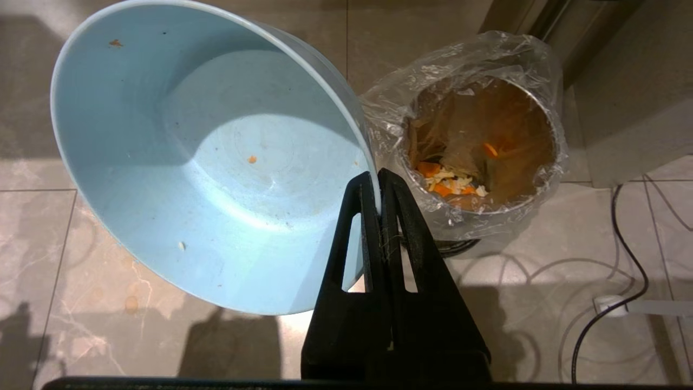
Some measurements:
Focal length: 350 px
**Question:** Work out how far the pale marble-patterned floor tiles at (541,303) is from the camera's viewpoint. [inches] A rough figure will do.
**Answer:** About 26 inches from the camera.

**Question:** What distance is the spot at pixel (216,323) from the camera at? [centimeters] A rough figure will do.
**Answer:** Around 67 centimeters.

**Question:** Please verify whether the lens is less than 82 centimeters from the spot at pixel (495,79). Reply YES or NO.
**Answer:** YES

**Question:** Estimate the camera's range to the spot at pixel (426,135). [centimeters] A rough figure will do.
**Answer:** Estimated at 53 centimeters.

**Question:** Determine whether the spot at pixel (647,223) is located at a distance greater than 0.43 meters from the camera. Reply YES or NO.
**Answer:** YES

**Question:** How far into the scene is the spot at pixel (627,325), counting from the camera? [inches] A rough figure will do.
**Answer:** 25 inches.

